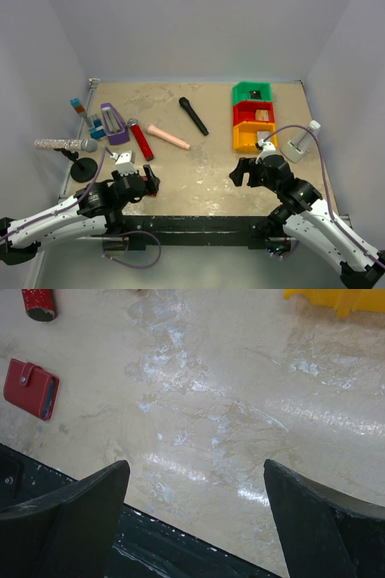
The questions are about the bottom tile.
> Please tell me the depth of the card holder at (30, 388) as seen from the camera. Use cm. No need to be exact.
approximately 38 centimetres
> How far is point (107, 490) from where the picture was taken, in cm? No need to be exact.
approximately 12 centimetres
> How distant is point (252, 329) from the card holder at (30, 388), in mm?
approximately 357 millimetres
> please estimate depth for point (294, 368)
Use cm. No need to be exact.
approximately 25 centimetres
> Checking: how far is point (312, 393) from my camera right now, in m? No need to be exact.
approximately 0.24 metres
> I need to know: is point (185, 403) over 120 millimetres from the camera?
yes
